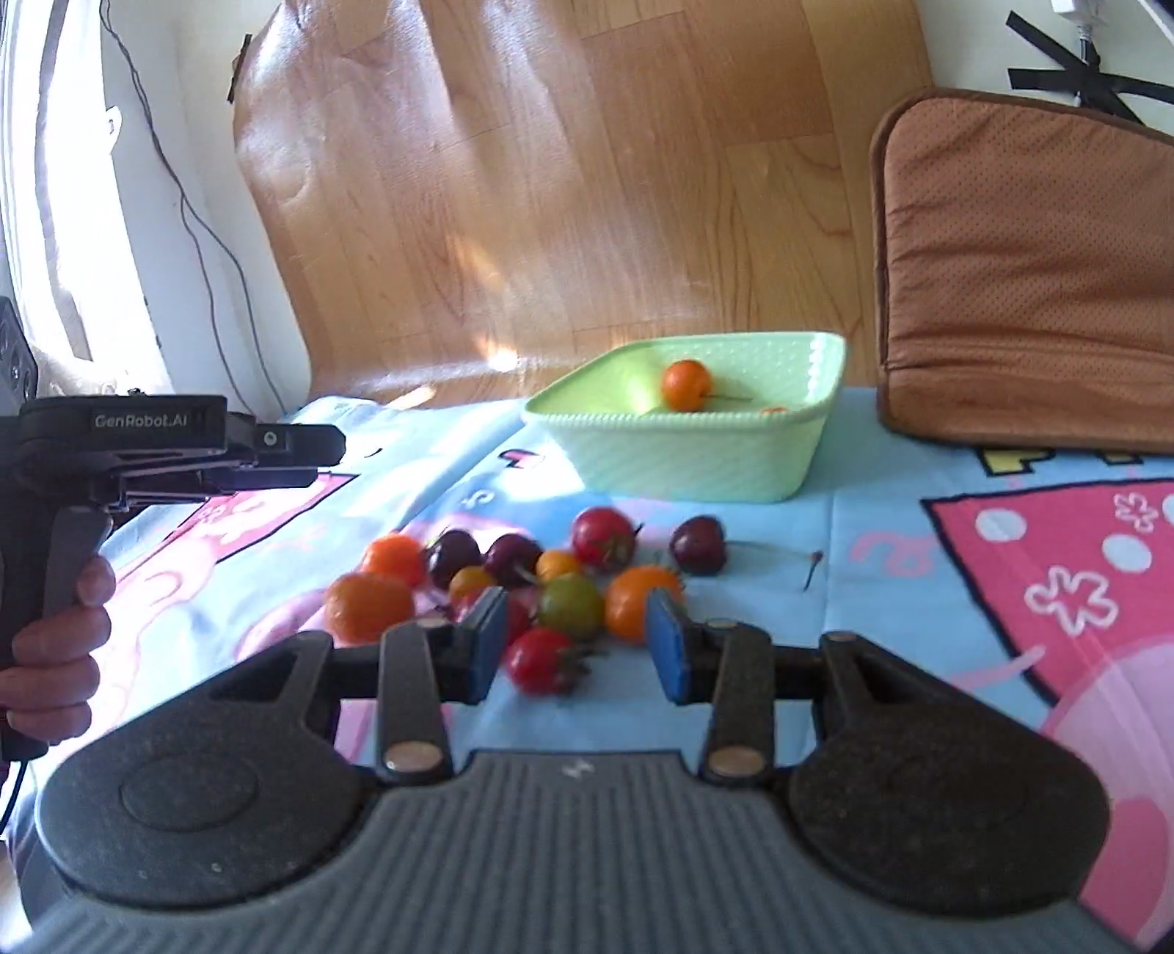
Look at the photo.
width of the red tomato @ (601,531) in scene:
2.8 centimetres
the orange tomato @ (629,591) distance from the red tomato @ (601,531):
4.4 centimetres
